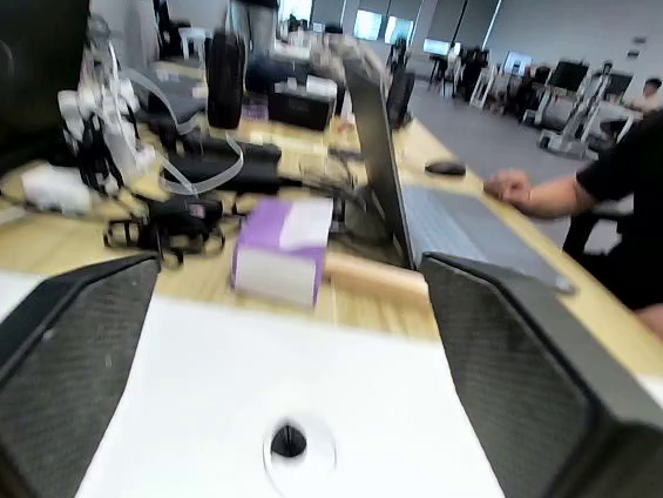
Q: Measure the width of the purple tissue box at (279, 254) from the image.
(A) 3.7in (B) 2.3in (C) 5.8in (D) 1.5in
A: (A)
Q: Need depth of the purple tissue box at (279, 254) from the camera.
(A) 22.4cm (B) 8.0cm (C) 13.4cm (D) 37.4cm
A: (D)
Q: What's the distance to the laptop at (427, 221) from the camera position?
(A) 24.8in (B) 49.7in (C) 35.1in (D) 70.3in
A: (A)
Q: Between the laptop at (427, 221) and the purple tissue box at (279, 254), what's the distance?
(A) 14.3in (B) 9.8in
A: (A)
